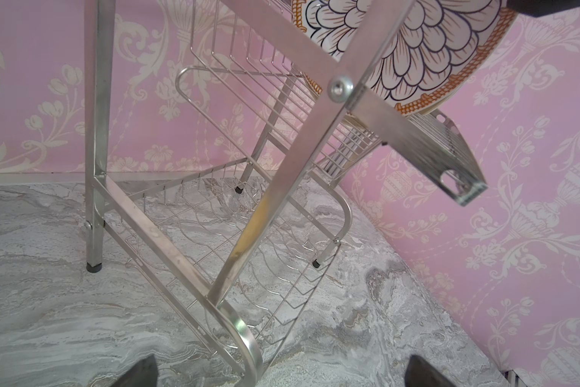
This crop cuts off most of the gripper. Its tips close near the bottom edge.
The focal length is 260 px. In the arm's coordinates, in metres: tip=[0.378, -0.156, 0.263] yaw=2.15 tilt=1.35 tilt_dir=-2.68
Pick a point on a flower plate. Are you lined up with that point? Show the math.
Flower plate: pixel (416, 51)
Spot straight below the gripper: below the image
Offset right in the image ≈ 0.096 m
Offset up in the image ≈ 0.258 m
Image right, in the arm's axes = (cos(yaw), sin(yaw)) = (cos(2.15), sin(2.15)) = (-0.547, 0.837)
Image up, in the arm's axes = (-sin(yaw), cos(yaw)) = (-0.837, -0.547)
Move = offset right * image right + offset up * image up = 0.096 * (-0.547, 0.837) + 0.258 * (-0.837, -0.547) = (-0.268, -0.061) m
New position = tip + move = (0.378, -0.156) + (-0.268, -0.061) = (0.110, -0.217) m
Length of the move = sqrt((-0.268)^2 + (-0.061)^2) = 0.275 m
Lined up (within 0.02 m)? 0.275 >= 0.02, so no
